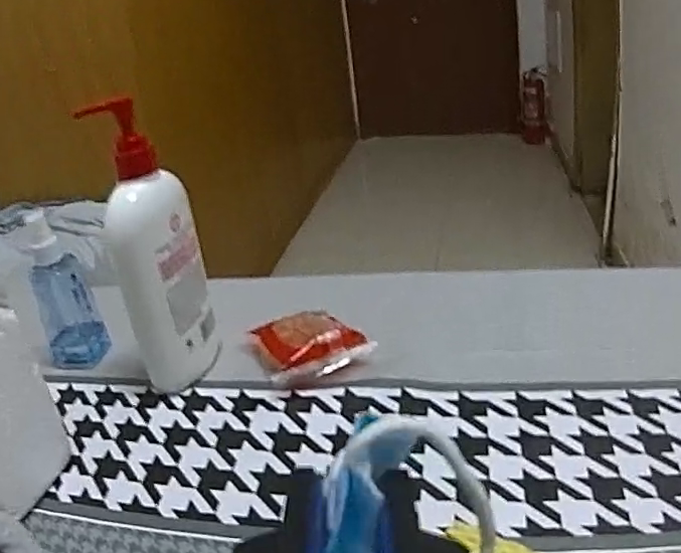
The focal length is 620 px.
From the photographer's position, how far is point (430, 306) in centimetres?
47.7

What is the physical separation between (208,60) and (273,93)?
618mm

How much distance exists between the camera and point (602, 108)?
8.273 feet

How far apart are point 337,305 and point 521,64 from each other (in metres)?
3.51

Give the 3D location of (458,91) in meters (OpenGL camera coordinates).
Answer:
(0.732, 1.167, -3.715)

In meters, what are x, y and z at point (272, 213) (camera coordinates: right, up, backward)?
(-0.259, 0.240, -2.332)

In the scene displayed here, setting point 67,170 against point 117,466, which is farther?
point 67,170

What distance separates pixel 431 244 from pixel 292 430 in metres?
2.08

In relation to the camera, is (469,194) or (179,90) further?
(469,194)

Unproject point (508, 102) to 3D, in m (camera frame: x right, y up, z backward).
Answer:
(1.046, 1.108, -3.675)

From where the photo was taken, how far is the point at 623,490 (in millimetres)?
284

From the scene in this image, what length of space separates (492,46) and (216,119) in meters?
2.34

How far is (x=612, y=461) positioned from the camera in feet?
1.00

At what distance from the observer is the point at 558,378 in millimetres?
375

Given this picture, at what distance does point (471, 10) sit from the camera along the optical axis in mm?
3461

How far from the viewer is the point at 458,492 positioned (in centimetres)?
30.3

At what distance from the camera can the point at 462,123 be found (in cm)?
380.1

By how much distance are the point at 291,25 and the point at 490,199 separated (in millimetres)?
1200

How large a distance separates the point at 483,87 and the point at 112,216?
364.4cm

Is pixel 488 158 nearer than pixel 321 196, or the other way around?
pixel 321 196

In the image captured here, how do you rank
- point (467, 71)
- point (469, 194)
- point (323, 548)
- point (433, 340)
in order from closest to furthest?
point (323, 548) < point (433, 340) < point (469, 194) < point (467, 71)

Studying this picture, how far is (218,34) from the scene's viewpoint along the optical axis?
1.85m

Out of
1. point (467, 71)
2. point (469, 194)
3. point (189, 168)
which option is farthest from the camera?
point (467, 71)
